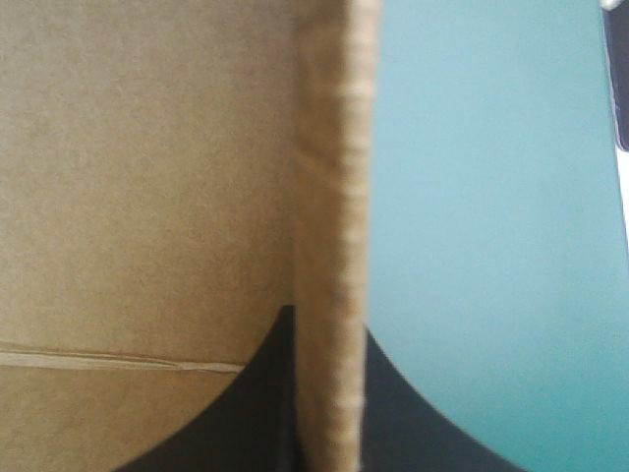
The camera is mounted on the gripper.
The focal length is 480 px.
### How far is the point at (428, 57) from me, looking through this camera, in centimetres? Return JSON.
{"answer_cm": 29.6}

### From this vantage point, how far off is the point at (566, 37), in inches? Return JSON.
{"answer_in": 12.0}

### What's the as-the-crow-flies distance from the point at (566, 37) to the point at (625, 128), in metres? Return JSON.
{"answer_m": 0.068}

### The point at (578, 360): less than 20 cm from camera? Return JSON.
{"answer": false}

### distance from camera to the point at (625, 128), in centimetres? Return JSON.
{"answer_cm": 31.0}

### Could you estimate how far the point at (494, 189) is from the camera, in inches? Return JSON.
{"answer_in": 11.6}

